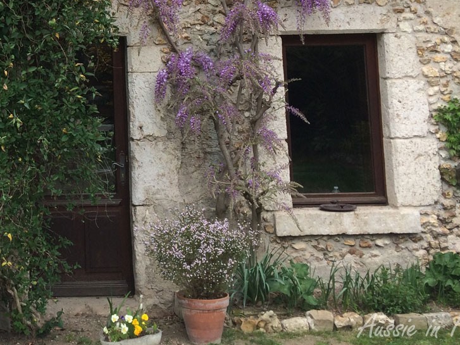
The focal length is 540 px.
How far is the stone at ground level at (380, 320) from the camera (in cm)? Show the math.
Edges: (363, 319), (393, 320)
Physical size ≈ 19.9 cm
Size in pixels = √((393 - 363)² + (320 - 319)²) = 30 px
Distance = focal length · physical size / size in pixels = 540 · 19.9 / 30 = 358.2 cm
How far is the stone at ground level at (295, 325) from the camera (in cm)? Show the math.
Edges: (282, 326), (308, 323)
Physical size ≈ 17.2 cm
Size in pixels = √((308 - 282)² + (326 - 323)²) = 26 px
Distance = focal length · physical size / size in pixels = 540 · 17.2 / 26 = 357.2 cm
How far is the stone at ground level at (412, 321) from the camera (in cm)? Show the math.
Edges: (393, 317), (427, 324)
Physical size ≈ 22.9 cm
Size in pixels = √((427 - 393)² + (324 - 317)²) = 35 px
Distance = focal length · physical size / size in pixels = 540 · 22.9 / 35 = 353.3 cm
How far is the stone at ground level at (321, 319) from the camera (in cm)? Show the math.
Edges: (305, 316), (334, 316)
Physical size ≈ 18.5 cm
Size in pixels = 334 - 305 = 29 px
Distance = focal length · physical size / size in pixels = 540 · 18.5 / 29 = 344.5 cm
